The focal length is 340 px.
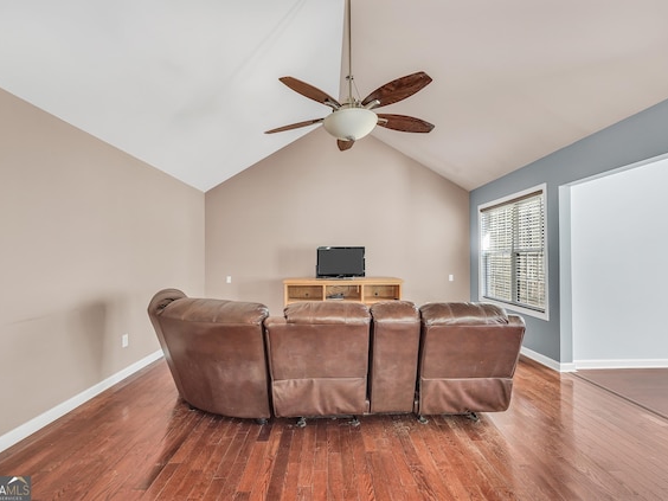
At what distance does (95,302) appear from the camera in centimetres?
305

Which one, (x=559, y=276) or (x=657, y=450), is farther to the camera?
(x=559, y=276)

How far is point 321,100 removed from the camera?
2679 mm

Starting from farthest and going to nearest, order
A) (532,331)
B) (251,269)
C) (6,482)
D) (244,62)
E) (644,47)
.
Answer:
(251,269)
(532,331)
(244,62)
(644,47)
(6,482)

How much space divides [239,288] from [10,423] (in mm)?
3597

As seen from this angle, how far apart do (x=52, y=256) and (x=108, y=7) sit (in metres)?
1.75

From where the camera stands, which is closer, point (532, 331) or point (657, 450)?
point (657, 450)

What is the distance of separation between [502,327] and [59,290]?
3.25 meters

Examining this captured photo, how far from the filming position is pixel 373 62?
373 centimetres

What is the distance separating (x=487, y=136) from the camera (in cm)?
422

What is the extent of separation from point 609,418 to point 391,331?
6.12ft

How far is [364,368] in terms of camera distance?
2.33 metres

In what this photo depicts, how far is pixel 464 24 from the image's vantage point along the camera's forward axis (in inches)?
108

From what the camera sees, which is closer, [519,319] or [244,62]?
[519,319]

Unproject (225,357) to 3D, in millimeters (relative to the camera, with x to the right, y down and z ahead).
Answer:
(-733, 722, 2324)

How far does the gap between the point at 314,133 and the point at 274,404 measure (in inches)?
182

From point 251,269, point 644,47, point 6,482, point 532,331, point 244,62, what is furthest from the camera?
point 251,269

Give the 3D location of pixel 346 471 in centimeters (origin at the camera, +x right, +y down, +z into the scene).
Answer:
(7, 125, 193)

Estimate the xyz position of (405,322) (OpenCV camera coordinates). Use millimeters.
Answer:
(474, 479, 2270)

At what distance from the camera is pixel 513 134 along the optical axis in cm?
393

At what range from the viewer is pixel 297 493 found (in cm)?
175

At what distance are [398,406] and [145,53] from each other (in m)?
3.15

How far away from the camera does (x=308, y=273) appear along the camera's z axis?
226 inches
